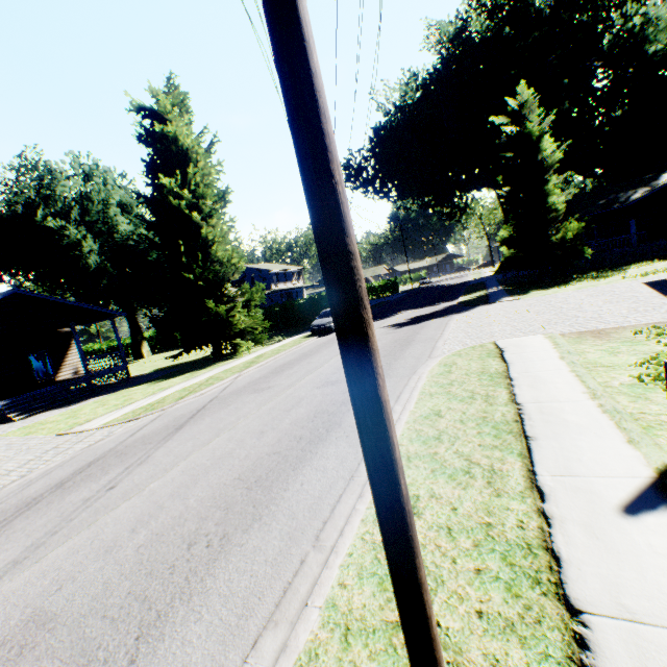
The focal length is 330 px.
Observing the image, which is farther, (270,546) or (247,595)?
(270,546)

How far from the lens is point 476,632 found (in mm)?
2521

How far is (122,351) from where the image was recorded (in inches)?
912

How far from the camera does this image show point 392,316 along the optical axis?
25594 millimetres

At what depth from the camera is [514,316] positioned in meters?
14.7

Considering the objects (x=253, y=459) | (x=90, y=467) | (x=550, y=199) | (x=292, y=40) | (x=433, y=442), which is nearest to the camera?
(x=292, y=40)

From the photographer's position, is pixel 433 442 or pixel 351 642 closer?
pixel 351 642

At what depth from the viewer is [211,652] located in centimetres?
293

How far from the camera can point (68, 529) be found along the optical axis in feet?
17.8

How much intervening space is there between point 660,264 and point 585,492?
25971mm

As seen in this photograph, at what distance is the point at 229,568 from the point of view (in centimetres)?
386

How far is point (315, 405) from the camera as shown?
8.84 meters

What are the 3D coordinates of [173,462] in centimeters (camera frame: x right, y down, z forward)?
(-346, 278, 720)

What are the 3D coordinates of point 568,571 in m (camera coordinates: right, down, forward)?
(1.99, 2.02, 2.83)

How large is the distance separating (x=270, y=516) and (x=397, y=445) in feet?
11.8

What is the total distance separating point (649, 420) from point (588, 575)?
134 inches

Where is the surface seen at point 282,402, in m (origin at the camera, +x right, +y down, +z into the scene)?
(-1.47, 2.02, 9.73)

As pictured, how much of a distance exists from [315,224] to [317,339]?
2058 centimetres

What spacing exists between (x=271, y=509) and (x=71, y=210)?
3671 centimetres

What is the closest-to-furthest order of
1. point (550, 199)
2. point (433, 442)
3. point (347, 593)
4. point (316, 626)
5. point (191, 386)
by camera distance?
point (316, 626) < point (347, 593) < point (433, 442) < point (191, 386) < point (550, 199)

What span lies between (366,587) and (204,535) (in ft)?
8.35

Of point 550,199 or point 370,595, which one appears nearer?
point 370,595

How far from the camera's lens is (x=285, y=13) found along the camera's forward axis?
1.54 metres
